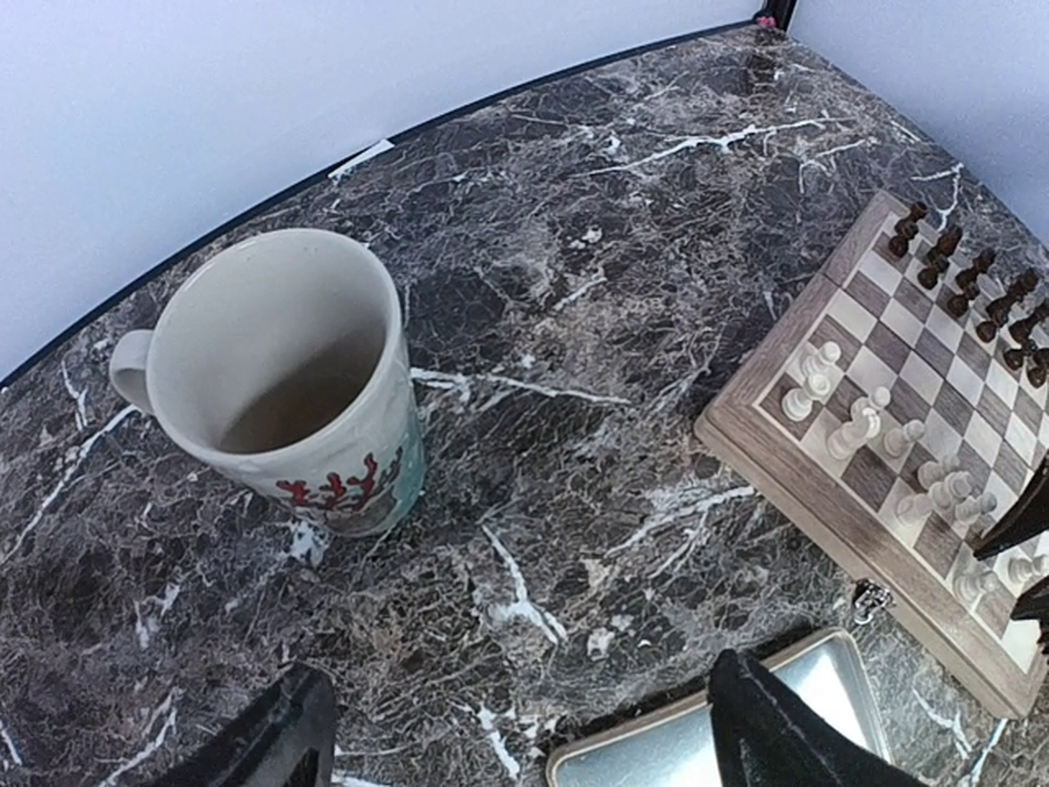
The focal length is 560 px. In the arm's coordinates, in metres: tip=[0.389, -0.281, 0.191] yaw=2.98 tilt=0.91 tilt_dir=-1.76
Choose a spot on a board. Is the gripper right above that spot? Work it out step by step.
Board: pixel (948, 381)
Spot straight below the gripper: (512, 681)
Gap right in the image: about 0.287 m
Gap up in the image: about 0.146 m
Image right, in the arm's axes = (cos(yaw), sin(yaw)) = (cos(2.98), sin(2.98)) = (-0.987, 0.161)
Image up, in the arm's axes = (-sin(yaw), cos(yaw)) = (-0.161, -0.987)
Move = gap right * image right + gap up * image up = 0.287 * (-0.987, 0.161) + 0.146 * (-0.161, -0.987) = (-0.307, -0.098) m
New position = tip + move = (0.389, -0.281) + (-0.307, -0.098) = (0.082, -0.379) m
Distance to move = sqrt((-0.307)^2 + (-0.098)^2) = 0.322 m
Lined up (within 0.02 m)? 0.322 >= 0.02, so no
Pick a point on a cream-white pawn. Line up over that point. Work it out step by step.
Cream-white pawn: pixel (897, 441)
Spot straight below the gripper: (512, 681)
Gap right in the image: about 0.219 m
Gap up in the image: about 0.104 m
Image right, in the arm's axes = (cos(yaw), sin(yaw)) = (cos(2.98), sin(2.98)) = (-0.987, 0.161)
Image up, in the arm's axes = (-sin(yaw), cos(yaw)) = (-0.161, -0.987)
Move = gap right * image right + gap up * image up = 0.219 * (-0.987, 0.161) + 0.104 * (-0.161, -0.987) = (-0.233, -0.067) m
New position = tip + move = (0.389, -0.281) + (-0.233, -0.067) = (0.156, -0.348) m
Distance to move = sqrt((-0.233)^2 + (-0.067)^2) = 0.242 m
Lined up before moving (within 0.02 m)? 0.242 >= 0.02, so no
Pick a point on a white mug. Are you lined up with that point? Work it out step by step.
White mug: pixel (271, 369)
Spot straight below the gripper: (512, 681)
Gap right in the image: about -0.107 m
Gap up in the image: about 0.126 m
Image right, in the arm's axes = (cos(yaw), sin(yaw)) = (cos(2.98), sin(2.98)) = (-0.987, 0.161)
Image up, in the arm's axes = (-sin(yaw), cos(yaw)) = (-0.161, -0.987)
Move = gap right * image right + gap up * image up = -0.107 * (-0.987, 0.161) + 0.126 * (-0.161, -0.987) = (0.085, -0.142) m
New position = tip + move = (0.389, -0.281) + (0.085, -0.142) = (0.474, -0.423) m
Distance to move = sqrt(0.085^2 + (-0.142)^2) = 0.165 m
Lined up (within 0.02 m)? 0.165 >= 0.02, so no
